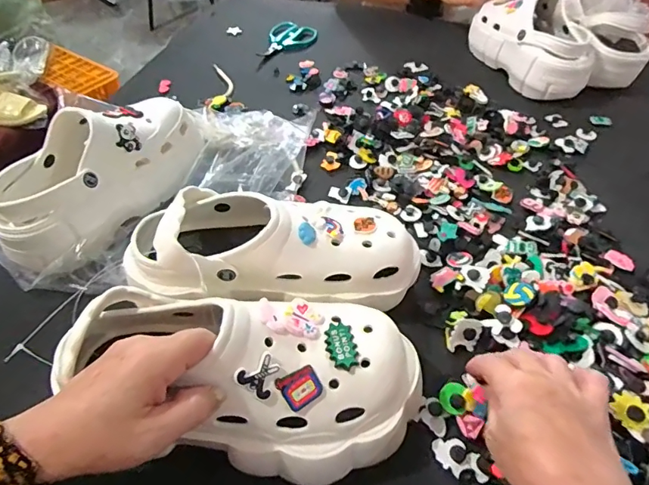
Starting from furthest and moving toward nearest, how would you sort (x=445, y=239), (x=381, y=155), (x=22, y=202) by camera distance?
(x=381, y=155) → (x=445, y=239) → (x=22, y=202)

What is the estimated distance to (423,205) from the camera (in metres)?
0.540

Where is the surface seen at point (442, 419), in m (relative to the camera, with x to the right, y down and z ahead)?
(0.094, 0.143, 0.380)

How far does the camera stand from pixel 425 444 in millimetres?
368

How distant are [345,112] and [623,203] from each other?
0.370m

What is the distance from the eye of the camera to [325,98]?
27.24 inches

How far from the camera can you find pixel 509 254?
1.602 ft

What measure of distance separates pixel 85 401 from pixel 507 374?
270 millimetres

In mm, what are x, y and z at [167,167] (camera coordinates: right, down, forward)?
(-183, -88, 515)

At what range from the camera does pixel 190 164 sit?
53.5cm

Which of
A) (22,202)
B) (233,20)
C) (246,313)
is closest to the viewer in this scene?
(246,313)

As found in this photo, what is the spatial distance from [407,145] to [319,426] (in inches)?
15.41

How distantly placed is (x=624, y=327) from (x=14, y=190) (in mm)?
594

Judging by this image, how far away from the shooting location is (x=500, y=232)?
525mm

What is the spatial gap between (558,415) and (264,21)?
806mm

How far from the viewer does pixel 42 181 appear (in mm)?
469

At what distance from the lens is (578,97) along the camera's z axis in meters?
0.717

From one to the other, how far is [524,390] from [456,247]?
213 millimetres

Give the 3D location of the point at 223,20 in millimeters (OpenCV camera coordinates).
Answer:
(-198, -437, 865)

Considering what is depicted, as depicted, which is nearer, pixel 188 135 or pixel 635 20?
pixel 188 135

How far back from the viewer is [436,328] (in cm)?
44.8

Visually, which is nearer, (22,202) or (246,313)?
(246,313)

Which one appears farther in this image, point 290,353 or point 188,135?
point 188,135
